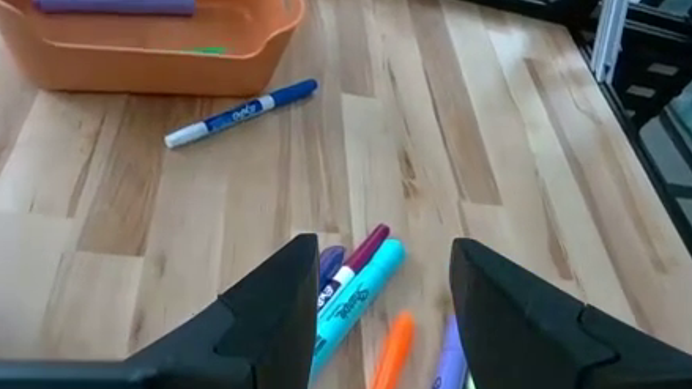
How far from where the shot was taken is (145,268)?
0.301 meters

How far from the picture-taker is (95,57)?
1.073 ft

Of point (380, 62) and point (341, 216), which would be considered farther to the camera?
point (380, 62)

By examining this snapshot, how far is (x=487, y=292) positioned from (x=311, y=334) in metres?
0.032

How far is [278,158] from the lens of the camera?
37.9cm

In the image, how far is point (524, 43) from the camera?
592mm

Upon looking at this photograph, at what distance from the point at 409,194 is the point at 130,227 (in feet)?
0.658

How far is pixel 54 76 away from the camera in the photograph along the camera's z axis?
338 millimetres

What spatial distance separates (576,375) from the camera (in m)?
0.062

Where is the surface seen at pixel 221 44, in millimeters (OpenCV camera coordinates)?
(-106, -127, 430)

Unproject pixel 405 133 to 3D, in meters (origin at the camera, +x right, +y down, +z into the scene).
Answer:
(0.051, -0.053, 0.438)

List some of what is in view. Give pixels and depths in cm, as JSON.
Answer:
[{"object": "markers", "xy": [369, 287], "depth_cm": 32.0}, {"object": "purple marker", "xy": [112, 0], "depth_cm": 40.5}]

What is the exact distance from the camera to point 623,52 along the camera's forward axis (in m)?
0.677

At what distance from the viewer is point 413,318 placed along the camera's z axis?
1.096 feet

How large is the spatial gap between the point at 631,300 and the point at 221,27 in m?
0.406

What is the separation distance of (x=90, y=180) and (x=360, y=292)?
0.184 metres

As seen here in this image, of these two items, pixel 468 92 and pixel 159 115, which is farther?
pixel 468 92
